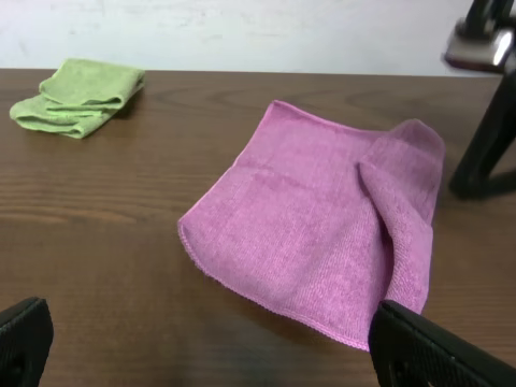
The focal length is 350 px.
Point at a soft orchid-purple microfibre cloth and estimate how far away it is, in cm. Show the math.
Position in the image: (306, 230)
Edge pixels: (192, 207), (431, 240)
Size in the image = √((431 − 192)² + (240 − 207)²) = 241 px
True size ≈ 21.7 cm
Depth = focal length × true size / size in the image = 350 × 21.7 / 241 = 31.5 cm
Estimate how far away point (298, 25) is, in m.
0.578
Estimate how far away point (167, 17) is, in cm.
56.4
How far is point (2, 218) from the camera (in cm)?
31.9
